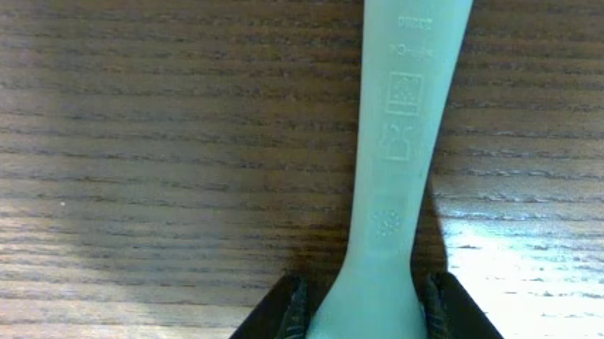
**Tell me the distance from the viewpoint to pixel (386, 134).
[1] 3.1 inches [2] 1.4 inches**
1

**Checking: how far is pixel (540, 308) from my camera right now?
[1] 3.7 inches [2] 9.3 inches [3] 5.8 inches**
1

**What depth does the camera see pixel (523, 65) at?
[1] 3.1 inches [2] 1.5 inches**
1

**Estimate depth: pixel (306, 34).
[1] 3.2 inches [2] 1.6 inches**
1

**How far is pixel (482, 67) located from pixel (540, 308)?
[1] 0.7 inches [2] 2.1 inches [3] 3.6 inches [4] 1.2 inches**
2

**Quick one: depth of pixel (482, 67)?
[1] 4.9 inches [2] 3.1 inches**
2

